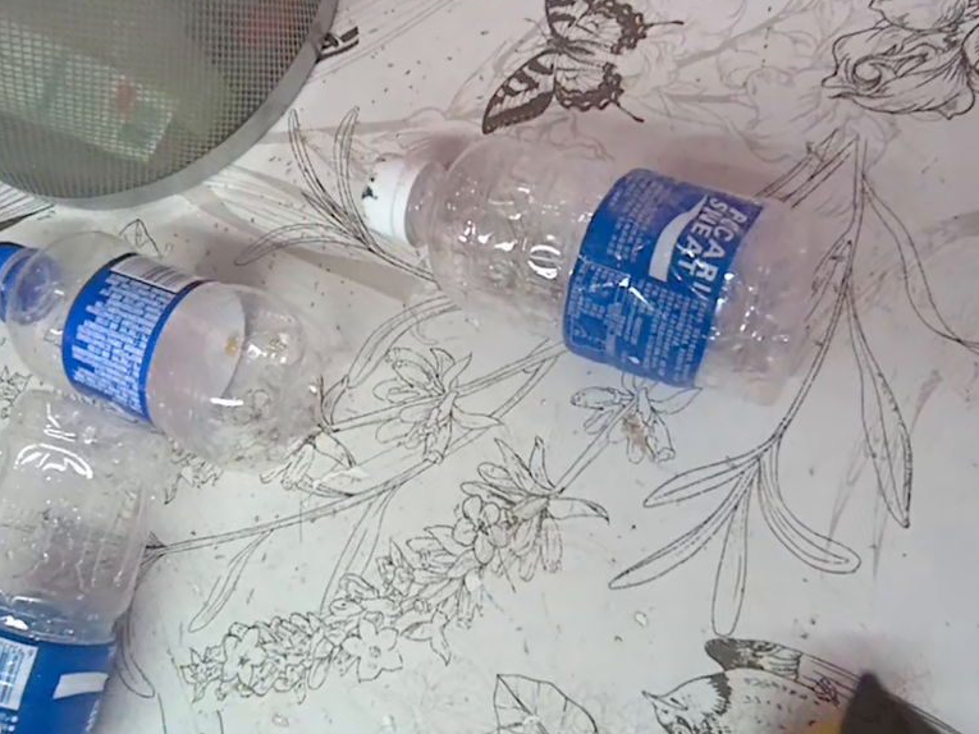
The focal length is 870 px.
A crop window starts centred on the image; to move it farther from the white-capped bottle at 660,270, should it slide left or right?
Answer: left
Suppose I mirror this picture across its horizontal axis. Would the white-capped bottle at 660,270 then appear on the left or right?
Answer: right
